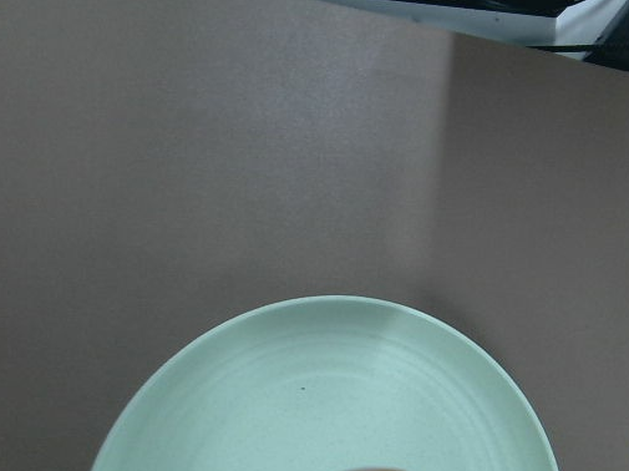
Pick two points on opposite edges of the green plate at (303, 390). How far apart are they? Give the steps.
True size ~ 20.9 cm
Opposite edges: (108, 436), (544, 436)
Size in the image = 544 - 108 = 436 px
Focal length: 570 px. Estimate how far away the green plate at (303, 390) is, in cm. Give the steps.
Depth = focal length * true size / size in the image = 570 * 20.9 / 436 = 27.3 cm
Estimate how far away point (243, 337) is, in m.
0.276
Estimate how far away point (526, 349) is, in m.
0.322
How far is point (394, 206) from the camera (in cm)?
31.8
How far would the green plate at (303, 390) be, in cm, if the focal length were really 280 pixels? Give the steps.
Depth = focal length * true size / size in the image = 280 * 20.9 / 436 = 13.4 cm
